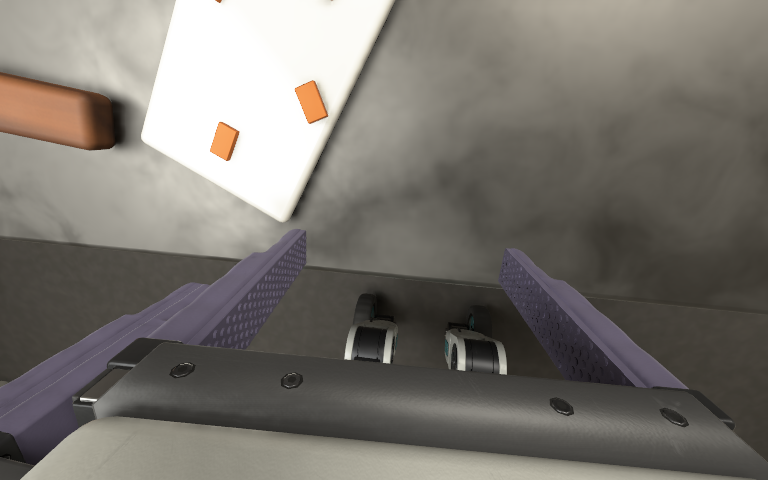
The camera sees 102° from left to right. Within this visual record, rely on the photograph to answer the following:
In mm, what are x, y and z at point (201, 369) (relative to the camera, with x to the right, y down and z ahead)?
(-40, 29, 69)

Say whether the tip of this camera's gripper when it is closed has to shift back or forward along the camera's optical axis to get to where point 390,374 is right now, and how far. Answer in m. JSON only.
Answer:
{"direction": "back", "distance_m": 0.135}

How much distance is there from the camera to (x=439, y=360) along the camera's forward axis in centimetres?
126.3

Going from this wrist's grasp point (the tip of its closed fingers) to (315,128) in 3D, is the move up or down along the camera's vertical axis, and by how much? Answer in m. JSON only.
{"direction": "up", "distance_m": 0.095}

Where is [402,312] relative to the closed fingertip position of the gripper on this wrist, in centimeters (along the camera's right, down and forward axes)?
(5.9, 26.9, 100.6)

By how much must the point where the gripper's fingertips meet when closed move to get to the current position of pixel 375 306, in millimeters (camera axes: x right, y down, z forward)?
(-45, 240, 975)

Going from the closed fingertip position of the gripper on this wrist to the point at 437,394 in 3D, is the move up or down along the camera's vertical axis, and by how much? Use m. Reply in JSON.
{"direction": "down", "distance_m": 0.023}

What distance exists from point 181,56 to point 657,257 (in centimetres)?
39.9

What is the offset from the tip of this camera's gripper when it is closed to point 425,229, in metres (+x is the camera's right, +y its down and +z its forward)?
(0.022, -0.019, 0.060)

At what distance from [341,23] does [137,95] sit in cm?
18.4

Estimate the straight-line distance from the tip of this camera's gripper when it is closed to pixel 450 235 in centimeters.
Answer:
7.4

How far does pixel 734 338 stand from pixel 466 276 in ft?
4.68

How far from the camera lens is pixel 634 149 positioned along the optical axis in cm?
22.9

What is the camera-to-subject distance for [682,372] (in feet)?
3.77

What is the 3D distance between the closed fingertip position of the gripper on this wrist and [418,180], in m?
0.08

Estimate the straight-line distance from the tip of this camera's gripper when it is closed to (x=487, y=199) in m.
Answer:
0.09

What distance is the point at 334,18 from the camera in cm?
21.4

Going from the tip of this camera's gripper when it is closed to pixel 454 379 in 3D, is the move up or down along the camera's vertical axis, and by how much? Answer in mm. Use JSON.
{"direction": "down", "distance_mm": 22}

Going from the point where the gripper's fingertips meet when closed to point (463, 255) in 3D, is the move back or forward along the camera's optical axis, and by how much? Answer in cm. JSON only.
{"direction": "forward", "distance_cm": 6.3}

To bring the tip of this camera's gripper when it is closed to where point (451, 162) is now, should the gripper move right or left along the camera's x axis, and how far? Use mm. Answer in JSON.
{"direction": "right", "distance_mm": 40}
